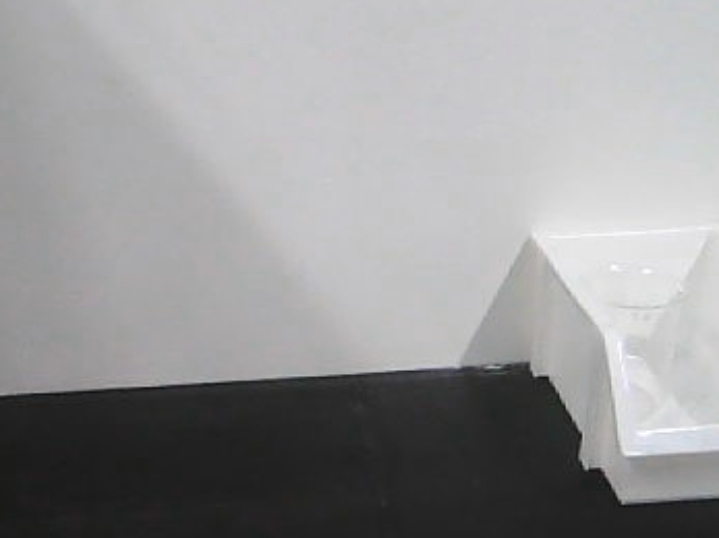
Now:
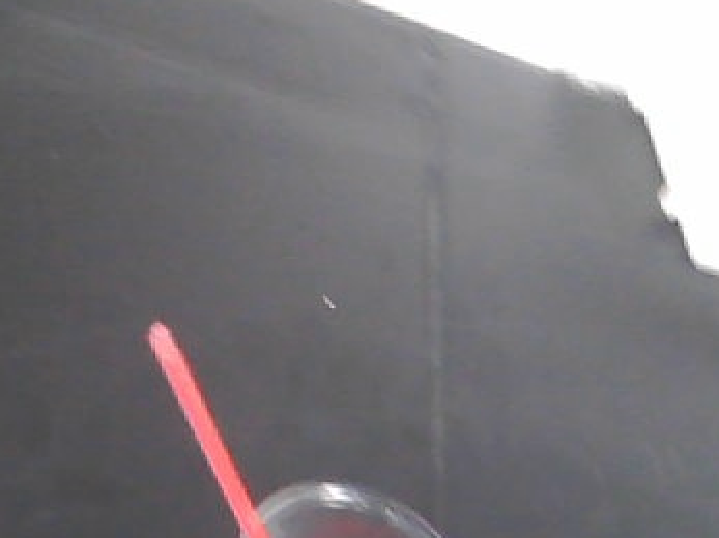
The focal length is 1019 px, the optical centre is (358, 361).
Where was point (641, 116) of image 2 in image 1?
[544, 377]
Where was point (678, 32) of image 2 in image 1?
[540, 308]
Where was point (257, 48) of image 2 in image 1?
[216, 460]
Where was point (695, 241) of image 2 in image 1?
[613, 483]
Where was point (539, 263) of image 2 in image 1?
out of view
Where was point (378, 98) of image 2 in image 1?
[322, 461]
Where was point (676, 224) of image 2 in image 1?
[597, 469]
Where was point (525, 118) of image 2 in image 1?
[447, 424]
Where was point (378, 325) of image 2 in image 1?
out of view
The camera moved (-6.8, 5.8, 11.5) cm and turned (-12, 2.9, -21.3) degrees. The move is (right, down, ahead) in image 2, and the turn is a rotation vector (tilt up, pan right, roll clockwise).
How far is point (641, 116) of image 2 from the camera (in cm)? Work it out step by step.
In image 1: (544, 377)
Lens distortion: small
With the camera's turn undone = (544, 377) rotated by (12, -2.9, 21.3) degrees = (515, 225)
Shift in x = 515 − 641 = -126 px
Pixels from centre = 515 − 358 = 157 px
Depth = (focal length × move right − pixels from centre × move ahead) / shift = (1019 × (-6.8) − 157 × 11.5) / (-126) = (-6929.2 − 1805.5) / (-126) = -8734.7 / (-126) = 69.3 cm
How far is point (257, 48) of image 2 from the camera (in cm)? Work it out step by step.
In image 1: (216, 460)
Lens distortion: small
With the camera's turn undone = (216, 460) rotated by (12, -2.9, 21.3) degrees = (176, 181)
Shift in y = 181 − 48 = 133 px
Pixels from centre = 181 − 361 = -180 px
Depth = (focal length × move down − pixels from centre × move ahead) / shift = (1019 × 5.8 − (-180) × 11.5) / 133 = (5910.2 − (-2070)) / 133 = 7980.2 / 133 = 60.0 cm
